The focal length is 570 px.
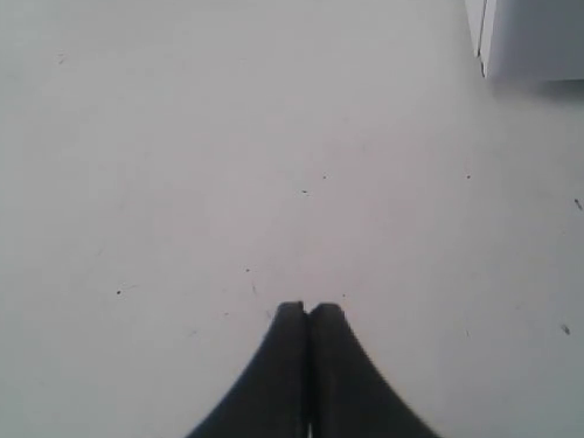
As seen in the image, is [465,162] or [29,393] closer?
[29,393]

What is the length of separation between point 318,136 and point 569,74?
0.144 meters

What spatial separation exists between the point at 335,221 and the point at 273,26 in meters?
0.218

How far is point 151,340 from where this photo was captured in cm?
26.1

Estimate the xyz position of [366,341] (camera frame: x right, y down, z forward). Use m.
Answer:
(0.031, 0.052, 0.246)

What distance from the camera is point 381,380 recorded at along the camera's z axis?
3.39 inches

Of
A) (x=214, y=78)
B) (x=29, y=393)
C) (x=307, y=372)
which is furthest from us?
(x=214, y=78)

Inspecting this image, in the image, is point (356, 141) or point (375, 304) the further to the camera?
point (356, 141)

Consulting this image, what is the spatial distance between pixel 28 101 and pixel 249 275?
0.242 m

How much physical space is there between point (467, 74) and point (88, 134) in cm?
25.1

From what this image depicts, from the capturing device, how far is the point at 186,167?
0.340m

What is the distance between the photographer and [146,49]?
0.445 meters

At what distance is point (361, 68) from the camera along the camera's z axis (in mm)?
391

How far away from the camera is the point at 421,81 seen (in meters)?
0.372

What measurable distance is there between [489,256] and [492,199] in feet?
0.126

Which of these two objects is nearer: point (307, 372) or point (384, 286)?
point (307, 372)

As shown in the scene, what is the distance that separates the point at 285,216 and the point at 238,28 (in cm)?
21.5

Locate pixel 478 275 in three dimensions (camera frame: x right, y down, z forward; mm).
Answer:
(85, 25, 262)

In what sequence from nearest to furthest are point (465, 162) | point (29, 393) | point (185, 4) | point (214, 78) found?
point (29, 393) → point (465, 162) → point (214, 78) → point (185, 4)

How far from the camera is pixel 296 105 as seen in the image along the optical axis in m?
0.370

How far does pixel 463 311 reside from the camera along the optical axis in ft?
0.818

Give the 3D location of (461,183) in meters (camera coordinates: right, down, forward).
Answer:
(0.090, -0.019, 0.303)

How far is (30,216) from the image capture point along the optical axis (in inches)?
12.92
